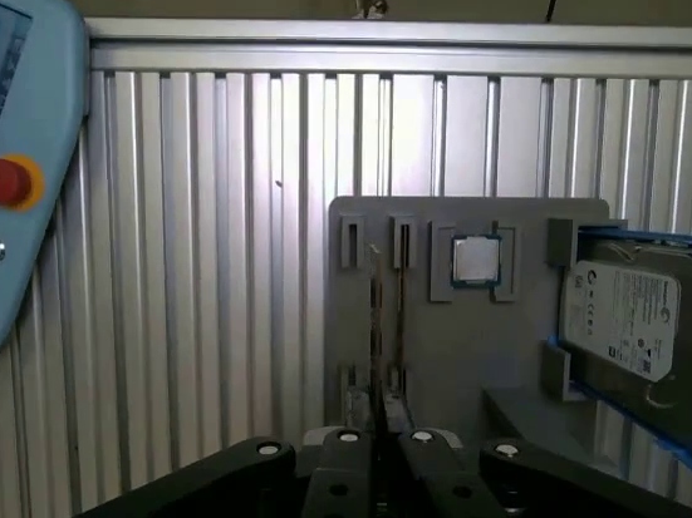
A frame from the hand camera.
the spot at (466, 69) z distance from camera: 357 mm
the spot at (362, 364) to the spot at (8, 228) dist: 259 mm
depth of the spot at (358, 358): 365 mm
